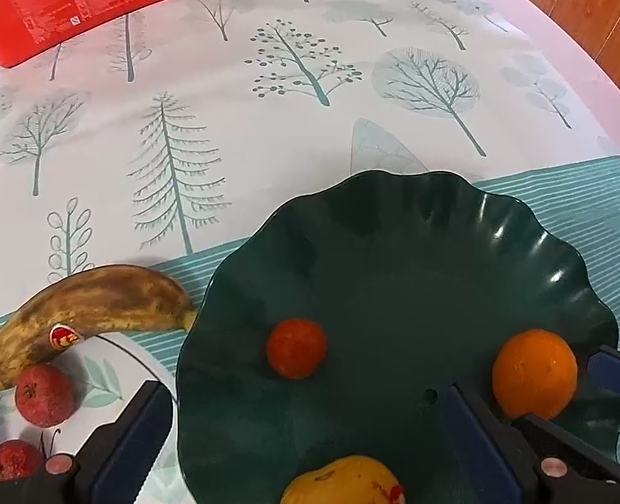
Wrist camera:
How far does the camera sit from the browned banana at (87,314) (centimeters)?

16.6

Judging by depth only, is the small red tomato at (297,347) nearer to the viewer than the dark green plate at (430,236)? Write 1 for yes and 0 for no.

1

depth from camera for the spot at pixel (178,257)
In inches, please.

8.4

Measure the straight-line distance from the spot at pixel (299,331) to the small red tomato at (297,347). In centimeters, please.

0.7

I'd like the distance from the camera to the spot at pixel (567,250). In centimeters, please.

19.0

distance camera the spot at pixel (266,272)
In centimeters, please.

18.7

